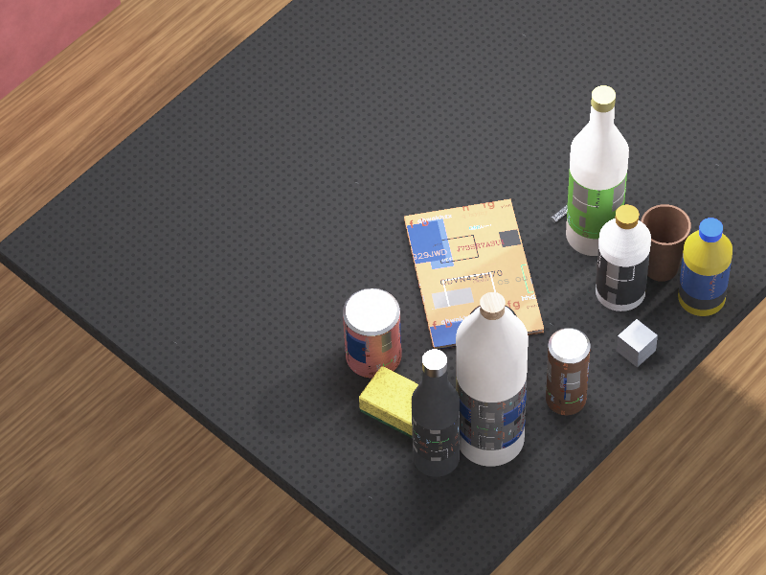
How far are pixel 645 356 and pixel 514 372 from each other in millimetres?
309

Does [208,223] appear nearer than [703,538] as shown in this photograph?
Yes

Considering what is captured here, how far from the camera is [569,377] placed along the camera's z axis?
3.200 m

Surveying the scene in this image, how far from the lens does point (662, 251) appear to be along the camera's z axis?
10.912ft

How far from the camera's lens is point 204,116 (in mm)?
3578

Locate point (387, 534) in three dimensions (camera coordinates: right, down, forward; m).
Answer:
(0.005, 0.312, 3.190)

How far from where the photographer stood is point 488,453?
3.216m

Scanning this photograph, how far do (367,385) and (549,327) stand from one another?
0.874 ft

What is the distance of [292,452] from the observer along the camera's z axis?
3261mm

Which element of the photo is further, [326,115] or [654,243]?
[326,115]

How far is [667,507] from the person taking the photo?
155.58 inches

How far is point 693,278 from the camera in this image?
3.300 meters

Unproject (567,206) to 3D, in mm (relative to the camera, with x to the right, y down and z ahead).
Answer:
(252, -111, 3456)

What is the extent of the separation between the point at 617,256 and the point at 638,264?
34 mm

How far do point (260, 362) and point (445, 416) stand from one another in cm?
33.1

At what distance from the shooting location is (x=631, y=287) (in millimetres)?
3328

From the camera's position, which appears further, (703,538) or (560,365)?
(703,538)
